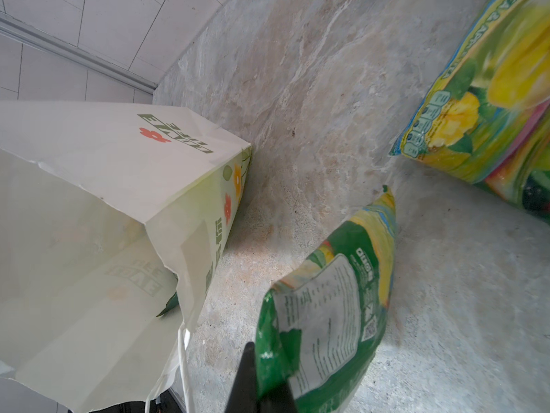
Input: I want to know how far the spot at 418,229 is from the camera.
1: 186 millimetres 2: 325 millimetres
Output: 1
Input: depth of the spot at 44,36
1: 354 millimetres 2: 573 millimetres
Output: 2
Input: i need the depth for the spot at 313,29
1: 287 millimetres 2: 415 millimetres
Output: 1
